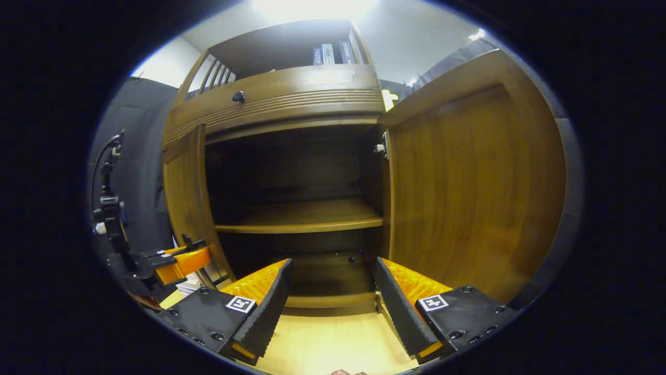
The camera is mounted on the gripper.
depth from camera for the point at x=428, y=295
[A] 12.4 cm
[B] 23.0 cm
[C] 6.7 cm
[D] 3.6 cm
C
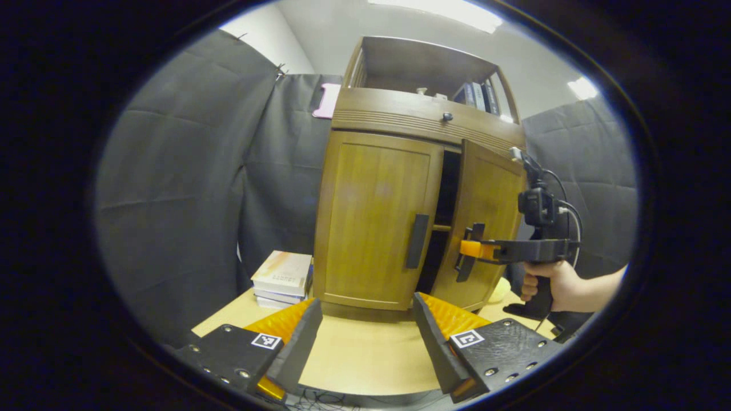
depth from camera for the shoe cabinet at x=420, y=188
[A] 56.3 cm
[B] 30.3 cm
B
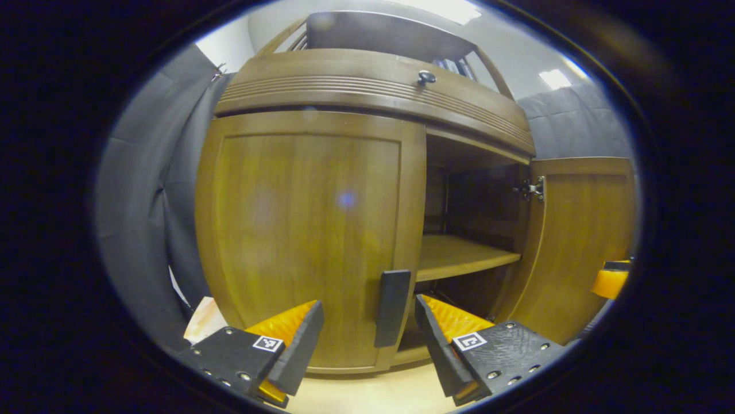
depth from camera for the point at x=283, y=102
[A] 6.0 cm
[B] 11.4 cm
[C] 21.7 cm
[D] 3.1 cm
B
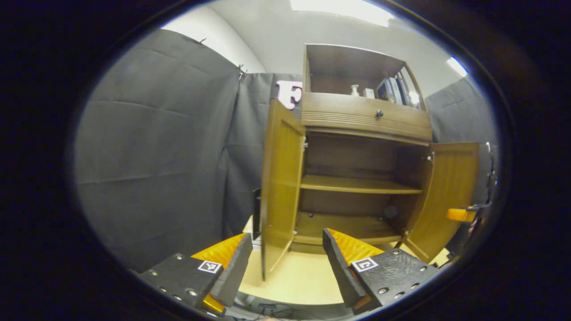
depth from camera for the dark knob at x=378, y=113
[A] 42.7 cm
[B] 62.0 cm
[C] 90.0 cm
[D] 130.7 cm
A
